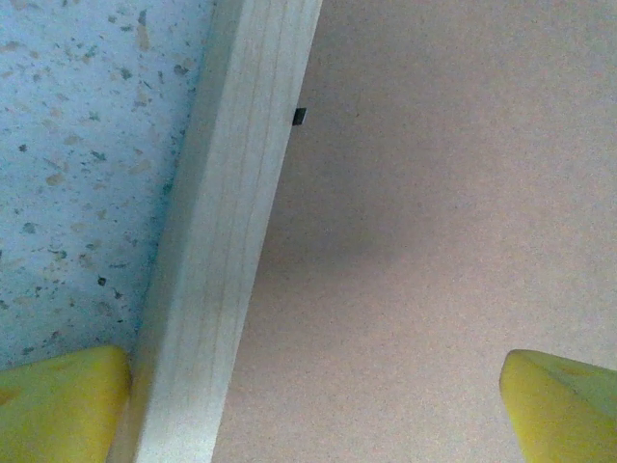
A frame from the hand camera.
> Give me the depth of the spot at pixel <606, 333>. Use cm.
about 26.4 cm
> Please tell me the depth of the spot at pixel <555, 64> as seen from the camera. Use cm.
about 18.5 cm
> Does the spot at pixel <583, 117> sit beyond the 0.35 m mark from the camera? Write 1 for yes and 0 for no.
0
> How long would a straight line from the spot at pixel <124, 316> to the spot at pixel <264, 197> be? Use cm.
about 4.9 cm
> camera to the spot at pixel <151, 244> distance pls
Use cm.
about 9.9 cm
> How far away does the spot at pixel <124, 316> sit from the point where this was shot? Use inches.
about 3.8 in
